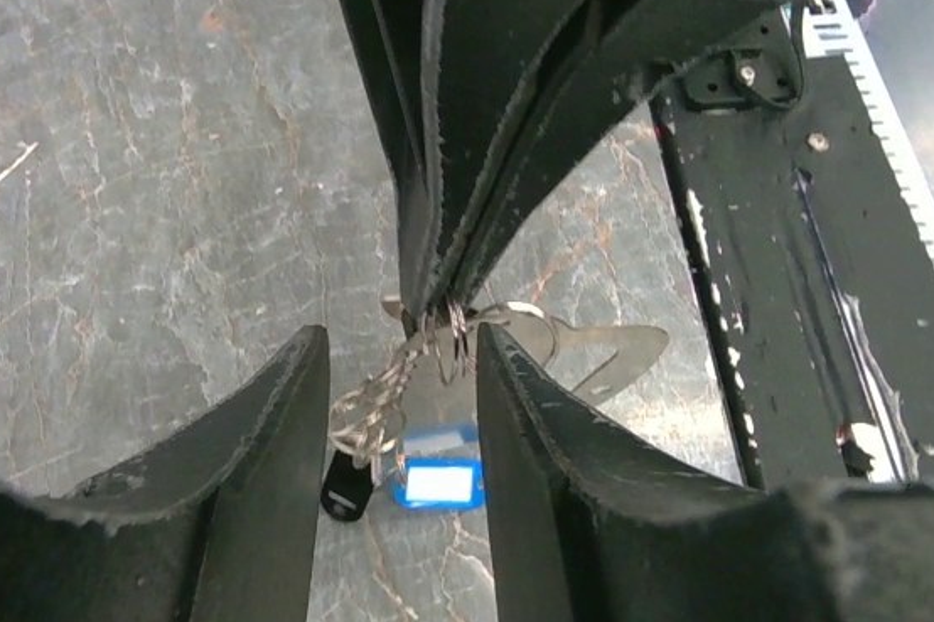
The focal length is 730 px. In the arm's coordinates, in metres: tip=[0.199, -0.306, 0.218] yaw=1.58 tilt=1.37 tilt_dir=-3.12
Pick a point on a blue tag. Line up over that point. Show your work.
Blue tag: at (440, 484)
Going straight down, the gripper lands at: (448, 493)
Error right in the image ≈ -0.003 m
Error up in the image ≈ 0.004 m
Image right, in the arm's axes = (cos(yaw), sin(yaw)) = (cos(1.58), sin(1.58)) = (-0.009, 1.000)
Image up, in the arm's axes = (-sin(yaw), cos(yaw)) = (-1.000, -0.009)
Move = error right × image right + error up × image up = -0.003 × (-0.009, 1.000) + 0.004 × (-1.000, -0.009) = (-0.004, -0.003) m
Target = tip + move = (0.199, -0.306) + (-0.004, -0.003) = (0.195, -0.309) m
Distance to move = √((-0.004)² + (-0.003)²) = 0.005 m
Lined up before the move (within 0.02 m)? 0.005 < 0.02, so yes
